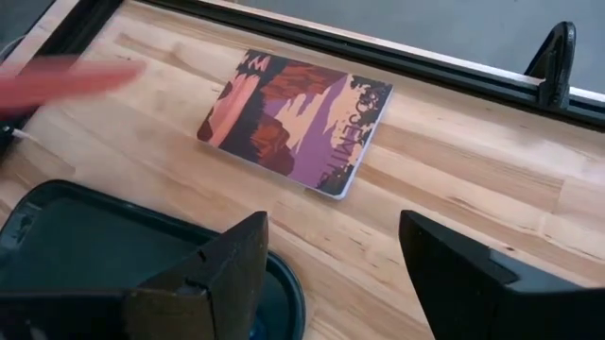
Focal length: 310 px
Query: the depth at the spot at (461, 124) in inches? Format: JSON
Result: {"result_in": 13.2}
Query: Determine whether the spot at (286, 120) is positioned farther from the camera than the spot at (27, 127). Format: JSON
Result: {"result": false}
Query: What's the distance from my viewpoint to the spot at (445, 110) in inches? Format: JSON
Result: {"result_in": 13.6}
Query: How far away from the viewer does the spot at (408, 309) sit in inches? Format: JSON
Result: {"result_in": 11.3}
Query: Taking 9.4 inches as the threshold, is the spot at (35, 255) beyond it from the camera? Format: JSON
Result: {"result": true}
